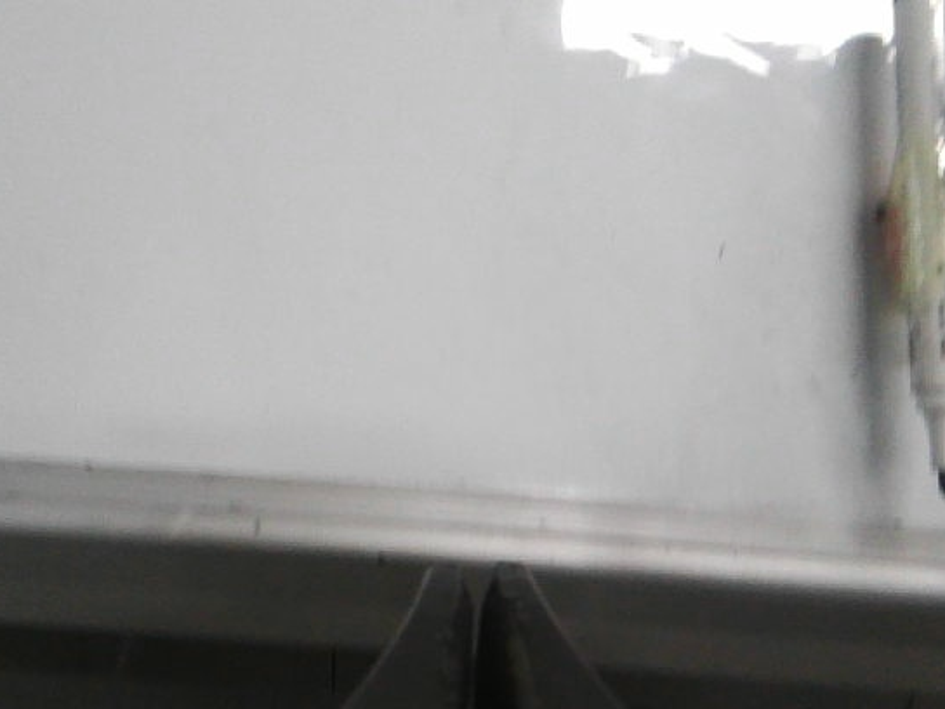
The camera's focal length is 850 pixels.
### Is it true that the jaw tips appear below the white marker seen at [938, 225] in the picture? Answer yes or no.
Yes.

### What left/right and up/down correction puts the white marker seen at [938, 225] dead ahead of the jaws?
123 mm to the right, then 31 mm up.

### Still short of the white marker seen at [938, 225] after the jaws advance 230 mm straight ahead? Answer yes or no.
No.

